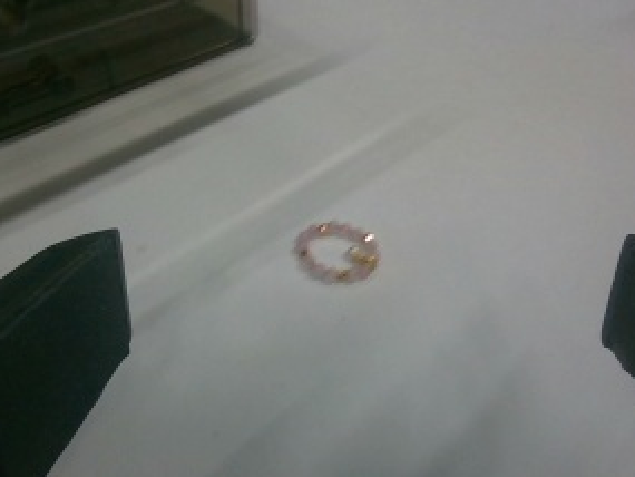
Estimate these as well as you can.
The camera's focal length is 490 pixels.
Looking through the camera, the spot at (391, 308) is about 15.7 cm away.
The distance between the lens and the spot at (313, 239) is 17.2 cm.
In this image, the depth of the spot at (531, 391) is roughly 14.2 cm.
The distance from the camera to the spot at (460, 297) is 16.1 cm.
